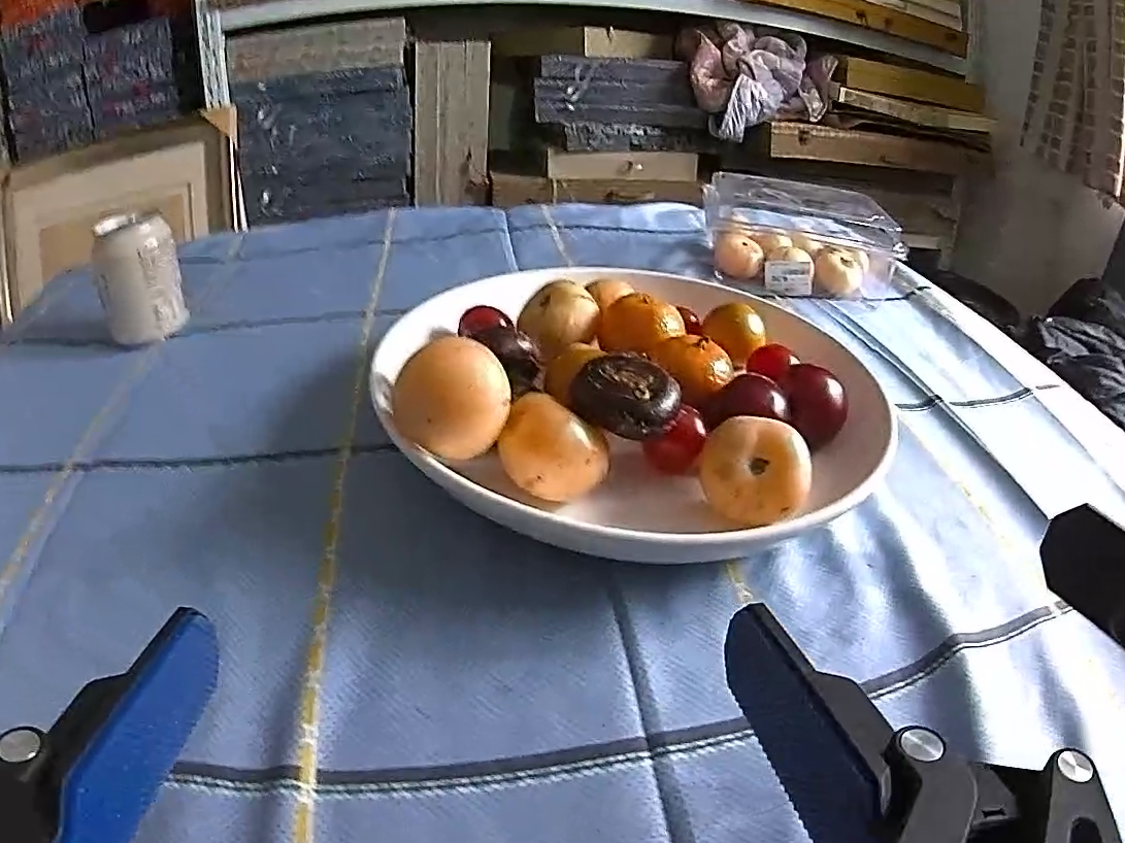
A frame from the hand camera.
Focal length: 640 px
A gripper closing on the dark brown fruit at pixel [626, 397] needs an opening of about 4.3 cm.
The scene depth at the white bowl at pixel [863, 453] is 24.6 cm.
Of the dark brown fruit at pixel [626, 397] and the drink can at pixel [138, 294], the one nearer the lens is the dark brown fruit.
